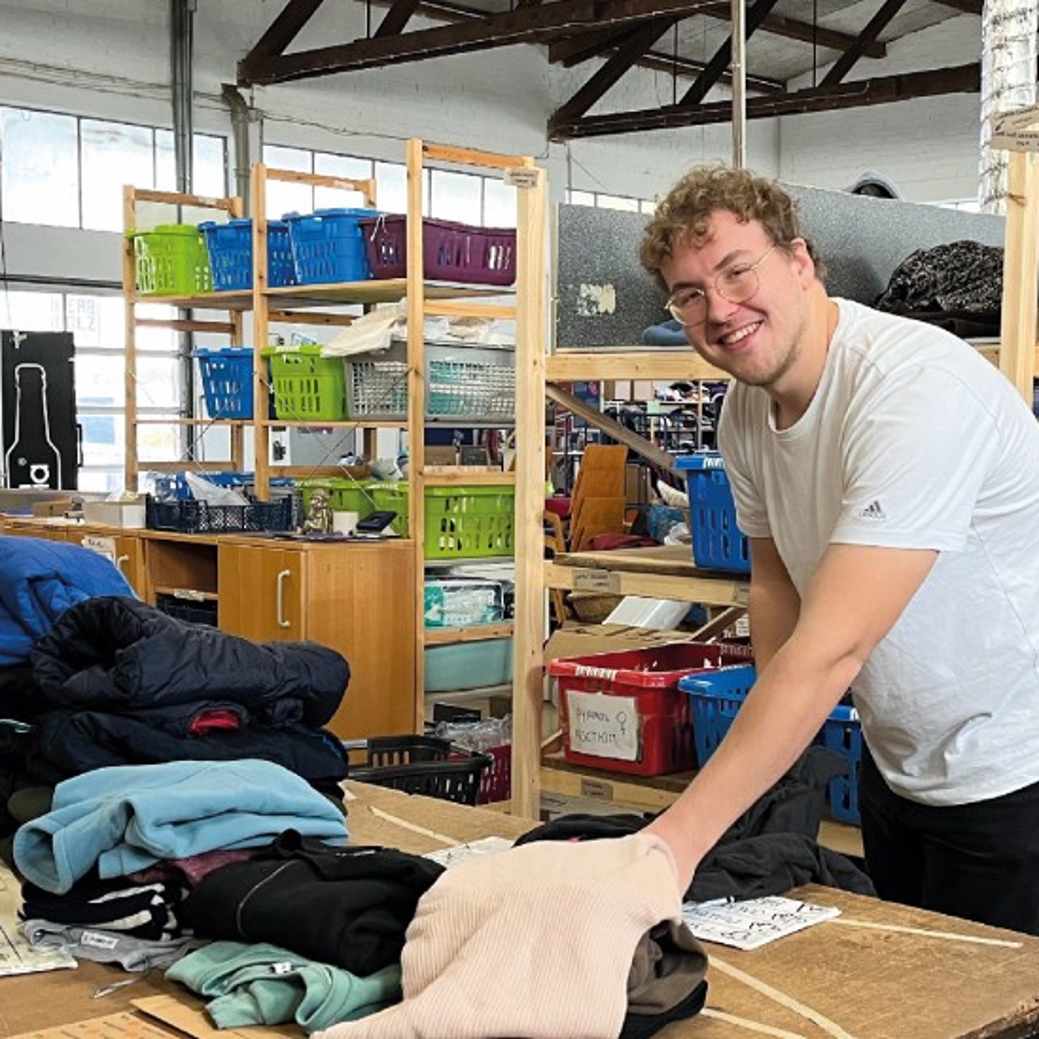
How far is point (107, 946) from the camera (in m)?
1.61
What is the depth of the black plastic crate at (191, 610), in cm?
660.2
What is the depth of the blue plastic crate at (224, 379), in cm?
732.0
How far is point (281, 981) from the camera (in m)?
1.41
